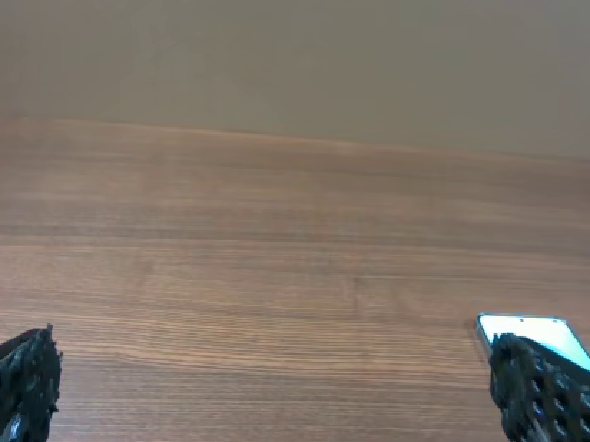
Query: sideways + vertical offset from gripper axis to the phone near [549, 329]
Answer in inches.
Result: The gripper should go 7.8 inches to the right and 6.7 inches down.
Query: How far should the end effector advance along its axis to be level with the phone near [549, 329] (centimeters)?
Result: Roughly 19.2 centimeters.
